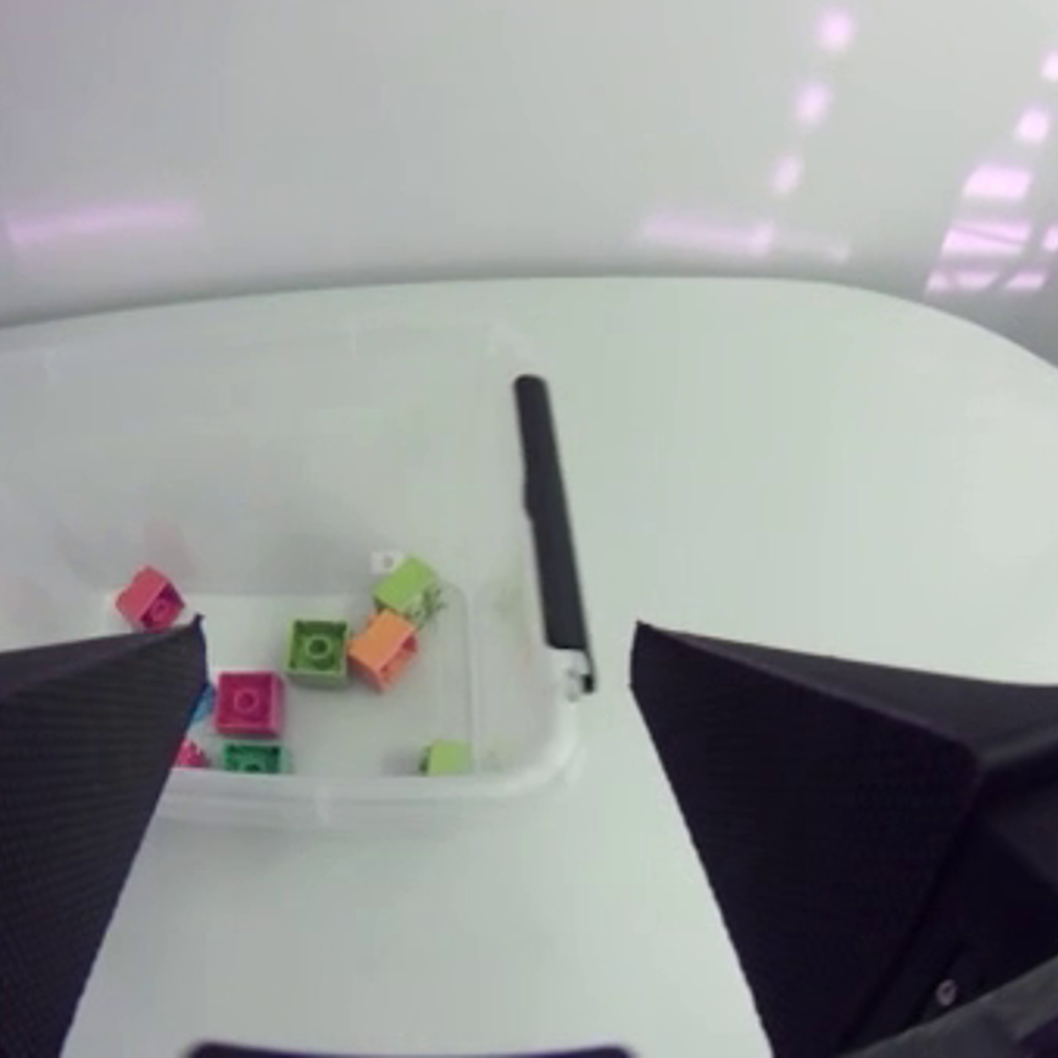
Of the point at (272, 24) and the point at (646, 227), the point at (272, 24) is higher.
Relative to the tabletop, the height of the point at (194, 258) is 37 mm.
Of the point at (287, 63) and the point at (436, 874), the point at (436, 874) is lower.
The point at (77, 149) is 161 mm above the tabletop.
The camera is 361 mm above the tabletop.
